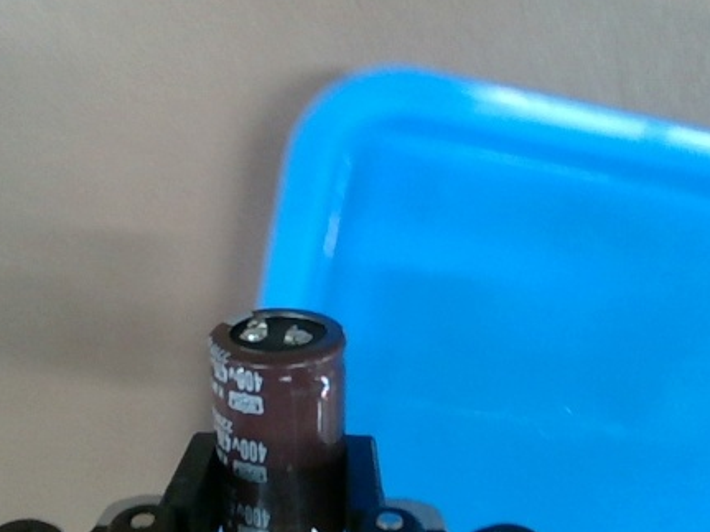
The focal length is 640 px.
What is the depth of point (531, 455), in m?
0.282
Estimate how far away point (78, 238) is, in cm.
24.5
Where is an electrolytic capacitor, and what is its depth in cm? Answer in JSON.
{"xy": [270, 448], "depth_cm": 13.4}
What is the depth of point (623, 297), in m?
0.262
